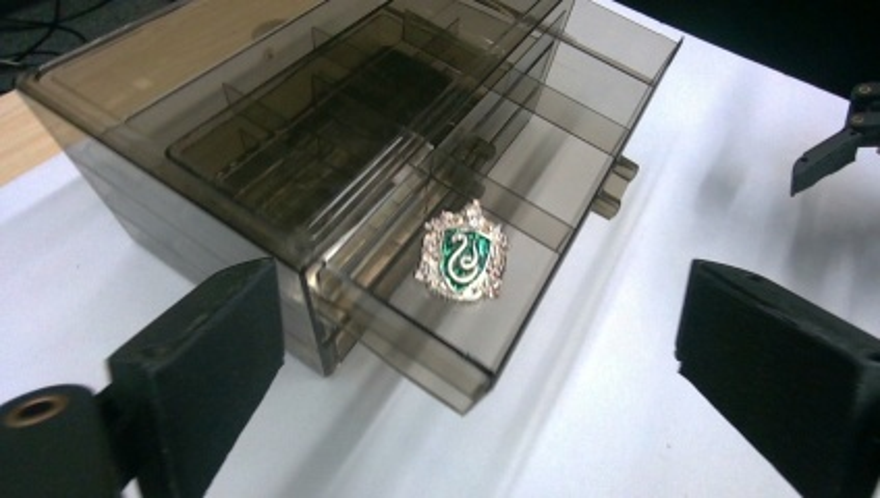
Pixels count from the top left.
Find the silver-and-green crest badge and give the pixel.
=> x=463, y=252
